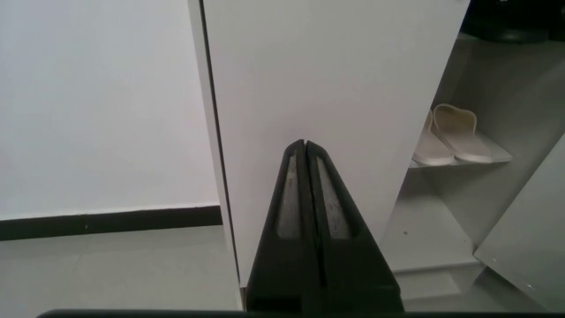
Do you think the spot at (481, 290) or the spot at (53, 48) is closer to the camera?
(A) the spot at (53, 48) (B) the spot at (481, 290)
(A)
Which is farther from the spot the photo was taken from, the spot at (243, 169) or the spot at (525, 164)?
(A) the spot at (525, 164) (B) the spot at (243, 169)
(A)
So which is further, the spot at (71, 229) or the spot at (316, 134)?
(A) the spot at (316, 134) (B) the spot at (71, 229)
(B)
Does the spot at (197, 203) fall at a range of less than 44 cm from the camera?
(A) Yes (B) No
(B)
